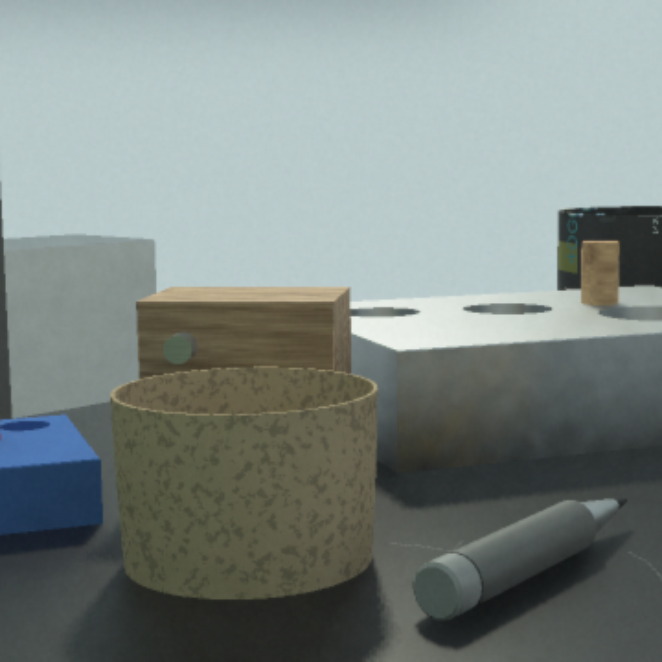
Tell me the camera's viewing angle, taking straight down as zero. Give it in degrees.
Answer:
Around 82 degrees
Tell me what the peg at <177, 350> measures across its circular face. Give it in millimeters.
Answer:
Around 10 millimetres
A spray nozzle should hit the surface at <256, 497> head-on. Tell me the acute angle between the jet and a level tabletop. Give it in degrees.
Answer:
Around 2 degrees
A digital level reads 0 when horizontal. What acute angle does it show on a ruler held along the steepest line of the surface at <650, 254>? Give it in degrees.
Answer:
Around 90 degrees
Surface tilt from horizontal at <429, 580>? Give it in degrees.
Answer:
Around 89 degrees
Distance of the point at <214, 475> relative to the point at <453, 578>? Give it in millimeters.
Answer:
Around 67 millimetres
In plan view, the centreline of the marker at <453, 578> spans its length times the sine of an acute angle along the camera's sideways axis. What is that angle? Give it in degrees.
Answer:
Around 39 degrees
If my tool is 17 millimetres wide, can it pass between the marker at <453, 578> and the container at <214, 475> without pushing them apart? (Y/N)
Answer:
Y
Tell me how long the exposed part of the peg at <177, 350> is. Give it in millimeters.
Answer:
Around 9 millimetres
